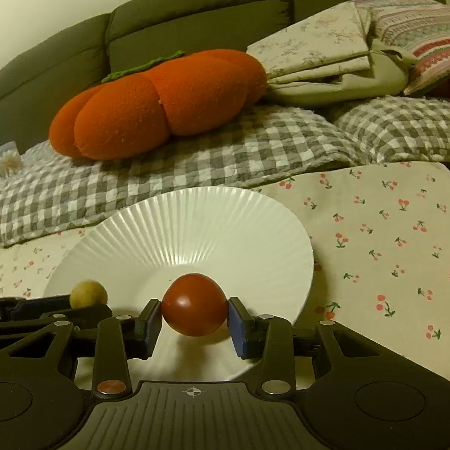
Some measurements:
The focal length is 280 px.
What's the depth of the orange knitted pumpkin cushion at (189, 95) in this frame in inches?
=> ~11.9 inches.
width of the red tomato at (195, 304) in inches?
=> ~1.3 inches.
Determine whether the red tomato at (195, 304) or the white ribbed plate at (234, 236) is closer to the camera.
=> The red tomato.
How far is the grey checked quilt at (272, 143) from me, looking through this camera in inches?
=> ~12.8 inches.
